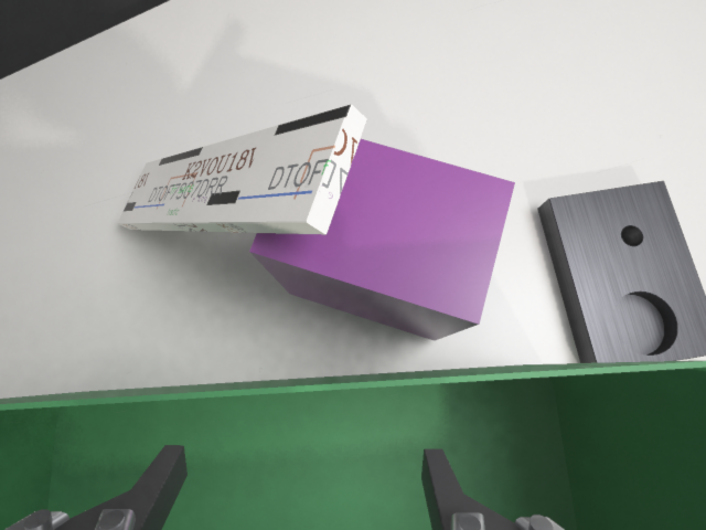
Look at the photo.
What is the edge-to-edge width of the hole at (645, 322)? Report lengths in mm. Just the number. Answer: 42
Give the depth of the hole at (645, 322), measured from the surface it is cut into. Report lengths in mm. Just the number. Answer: 13
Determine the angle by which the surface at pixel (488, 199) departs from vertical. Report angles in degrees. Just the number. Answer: 90
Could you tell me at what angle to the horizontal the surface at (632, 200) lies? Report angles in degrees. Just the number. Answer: 0
